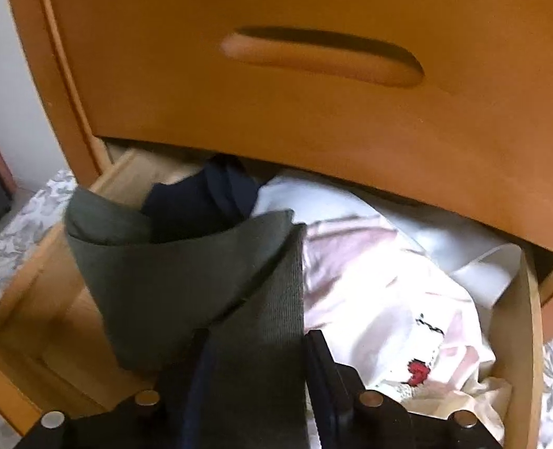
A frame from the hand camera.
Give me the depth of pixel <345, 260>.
15.4 cm
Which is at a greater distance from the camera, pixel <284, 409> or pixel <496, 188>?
Pixel <496, 188>
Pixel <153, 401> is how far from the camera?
6.8 cm
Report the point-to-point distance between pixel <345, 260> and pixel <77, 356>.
21.2 cm
